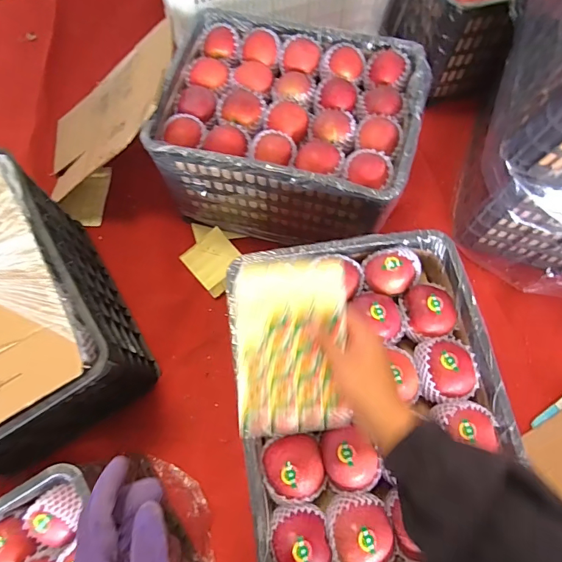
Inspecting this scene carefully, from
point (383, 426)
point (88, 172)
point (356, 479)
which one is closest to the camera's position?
point (383, 426)

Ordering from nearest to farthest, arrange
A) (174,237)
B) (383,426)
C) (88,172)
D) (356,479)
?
1. (383,426)
2. (356,479)
3. (88,172)
4. (174,237)

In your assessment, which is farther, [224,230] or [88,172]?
[224,230]

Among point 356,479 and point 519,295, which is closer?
point 356,479

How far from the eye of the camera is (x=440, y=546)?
0.326 meters

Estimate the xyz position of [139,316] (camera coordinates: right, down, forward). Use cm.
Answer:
(-33.0, 8.2, 93.7)

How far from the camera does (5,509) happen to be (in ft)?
1.837

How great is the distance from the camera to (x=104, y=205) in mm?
1037

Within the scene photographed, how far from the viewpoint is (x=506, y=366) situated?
3.026 ft

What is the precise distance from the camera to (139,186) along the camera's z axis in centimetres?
103.8

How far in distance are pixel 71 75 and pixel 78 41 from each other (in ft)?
0.484

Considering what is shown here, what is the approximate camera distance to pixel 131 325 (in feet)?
2.973

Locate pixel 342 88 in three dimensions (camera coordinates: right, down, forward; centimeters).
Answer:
(12.6, -39.8, 82.5)

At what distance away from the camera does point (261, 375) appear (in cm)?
42.1

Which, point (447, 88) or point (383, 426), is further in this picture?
point (447, 88)

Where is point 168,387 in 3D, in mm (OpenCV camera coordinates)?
(-250, 236, 896)

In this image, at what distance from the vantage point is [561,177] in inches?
27.29

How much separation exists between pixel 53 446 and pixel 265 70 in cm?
86.3

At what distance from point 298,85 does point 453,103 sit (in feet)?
1.860

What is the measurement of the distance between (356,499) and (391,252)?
37.8 cm

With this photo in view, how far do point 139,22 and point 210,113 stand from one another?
3.061 ft

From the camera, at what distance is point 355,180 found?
751 mm

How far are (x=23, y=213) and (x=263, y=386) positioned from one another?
1.824 ft
